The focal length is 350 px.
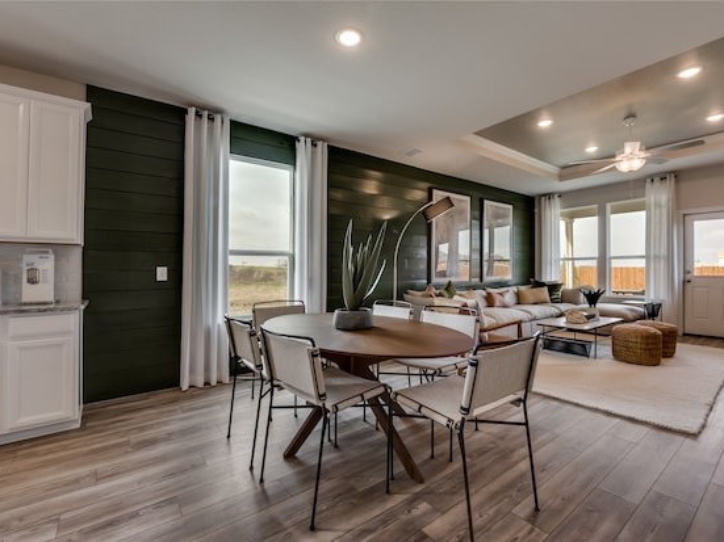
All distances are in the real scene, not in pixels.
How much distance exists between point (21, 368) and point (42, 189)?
1.20m

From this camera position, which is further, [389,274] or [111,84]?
[389,274]

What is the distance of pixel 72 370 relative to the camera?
2.48 metres

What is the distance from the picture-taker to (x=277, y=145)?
155 inches

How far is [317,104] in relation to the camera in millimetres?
3252

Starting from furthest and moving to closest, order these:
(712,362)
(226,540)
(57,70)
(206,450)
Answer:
(712,362) → (57,70) → (206,450) → (226,540)

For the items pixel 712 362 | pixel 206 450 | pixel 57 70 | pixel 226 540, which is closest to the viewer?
pixel 226 540

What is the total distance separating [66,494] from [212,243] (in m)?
2.12

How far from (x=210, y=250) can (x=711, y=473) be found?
12.8 feet

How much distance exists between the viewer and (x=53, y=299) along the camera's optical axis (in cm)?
262

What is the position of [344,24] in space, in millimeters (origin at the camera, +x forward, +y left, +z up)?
(2182, 101, 1516)

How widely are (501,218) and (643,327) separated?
10.4 feet

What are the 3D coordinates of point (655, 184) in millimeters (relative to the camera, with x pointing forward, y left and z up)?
(5791, -4910, 1450)

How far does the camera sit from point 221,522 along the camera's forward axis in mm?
1599

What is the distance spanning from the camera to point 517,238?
702 centimetres

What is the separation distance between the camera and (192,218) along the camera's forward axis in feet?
10.9

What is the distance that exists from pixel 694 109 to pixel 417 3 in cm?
380

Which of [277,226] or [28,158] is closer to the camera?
[28,158]

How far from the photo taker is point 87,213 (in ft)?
9.63

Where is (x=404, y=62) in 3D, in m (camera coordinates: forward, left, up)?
(2.56, -0.31, 1.51)

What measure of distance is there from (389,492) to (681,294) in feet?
21.1

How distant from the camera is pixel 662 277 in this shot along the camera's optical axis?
5692mm

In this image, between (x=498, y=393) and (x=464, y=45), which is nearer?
(x=498, y=393)
